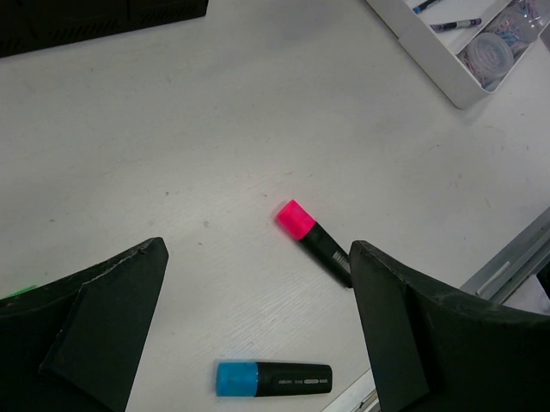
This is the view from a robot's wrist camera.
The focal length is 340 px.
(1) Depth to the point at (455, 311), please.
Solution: ~2.7 in
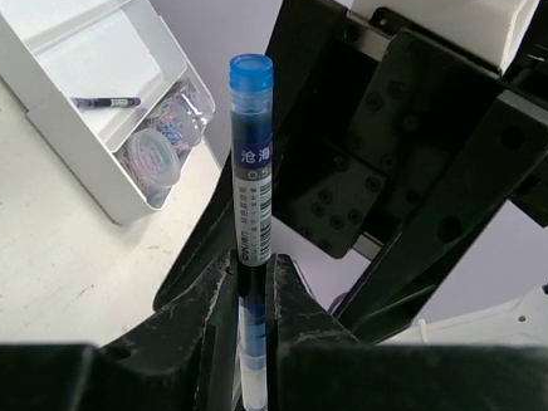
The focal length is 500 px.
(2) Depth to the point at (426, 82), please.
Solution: ~6.5 in
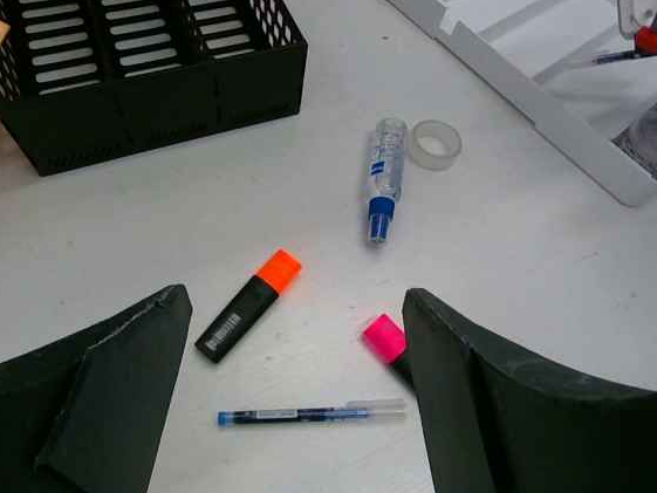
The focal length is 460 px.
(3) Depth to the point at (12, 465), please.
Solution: ~2.5 in
